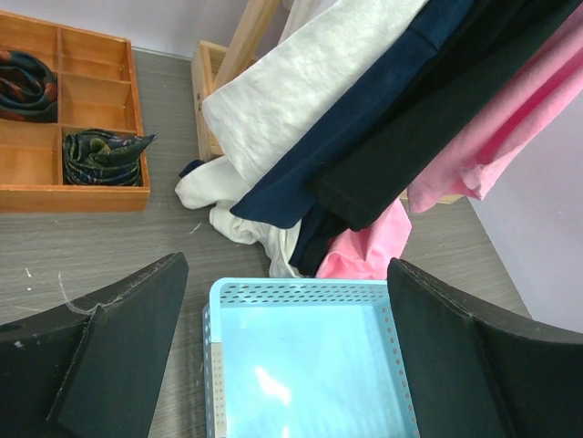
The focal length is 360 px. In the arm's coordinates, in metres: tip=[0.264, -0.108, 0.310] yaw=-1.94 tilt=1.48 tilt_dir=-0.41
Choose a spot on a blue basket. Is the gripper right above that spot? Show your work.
Blue basket: pixel (304, 360)
Where the gripper would land: (160, 377)
Gap right in the picture ≈ 0.173 m
Gap up in the picture ≈ 0.035 m
Picture right, in the arm's axes = (cos(yaw), sin(yaw)) = (cos(-1.94), sin(-1.94)) = (-0.361, -0.933)
Picture up, in the arm's axes = (-sin(yaw), cos(yaw)) = (0.933, -0.361)
Move = gap right * picture right + gap up * picture up = 0.173 * (-0.361, -0.933) + 0.035 * (0.933, -0.361) = (-0.030, -0.174) m
Target = tip + move = (0.264, -0.108) + (-0.030, -0.174) = (0.234, -0.282) m
Distance to move = sqrt((-0.030)^2 + (-0.174)^2) = 0.177 m
Lined up (within 0.02 m)? 0.177 >= 0.02, so no
